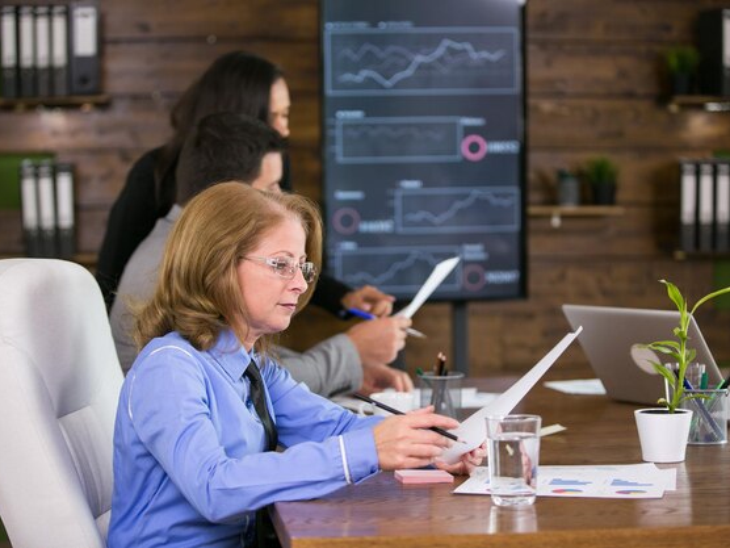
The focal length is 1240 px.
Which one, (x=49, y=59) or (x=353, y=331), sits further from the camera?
(x=49, y=59)

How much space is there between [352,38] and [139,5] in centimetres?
90

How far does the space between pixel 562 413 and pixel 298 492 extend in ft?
3.18

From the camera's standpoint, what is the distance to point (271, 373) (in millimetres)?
1998

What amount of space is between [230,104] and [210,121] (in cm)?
56

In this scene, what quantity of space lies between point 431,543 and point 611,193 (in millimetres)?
3651

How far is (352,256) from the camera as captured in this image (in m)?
4.50

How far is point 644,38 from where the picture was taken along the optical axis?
499 cm

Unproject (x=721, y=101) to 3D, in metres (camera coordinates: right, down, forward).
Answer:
(1.40, -0.68, 4.88)

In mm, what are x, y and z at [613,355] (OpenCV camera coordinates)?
(497, 162, 2480)

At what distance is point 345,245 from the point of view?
4489mm

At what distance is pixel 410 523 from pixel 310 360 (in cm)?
115

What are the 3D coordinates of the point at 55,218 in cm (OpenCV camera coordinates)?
(-114, -20, 462)

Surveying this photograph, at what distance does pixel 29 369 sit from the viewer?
177 cm

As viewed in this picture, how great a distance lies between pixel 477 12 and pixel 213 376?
9.97 ft

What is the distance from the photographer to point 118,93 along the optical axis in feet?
15.7

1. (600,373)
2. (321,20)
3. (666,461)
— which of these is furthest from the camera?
(321,20)

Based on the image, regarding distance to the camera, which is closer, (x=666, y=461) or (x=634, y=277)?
(x=666, y=461)

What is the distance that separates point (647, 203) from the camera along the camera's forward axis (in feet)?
16.5

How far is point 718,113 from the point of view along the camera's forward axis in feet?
16.5

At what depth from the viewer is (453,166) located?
4525mm

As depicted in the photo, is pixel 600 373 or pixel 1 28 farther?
pixel 1 28

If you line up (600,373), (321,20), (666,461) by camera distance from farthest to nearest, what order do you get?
1. (321,20)
2. (600,373)
3. (666,461)
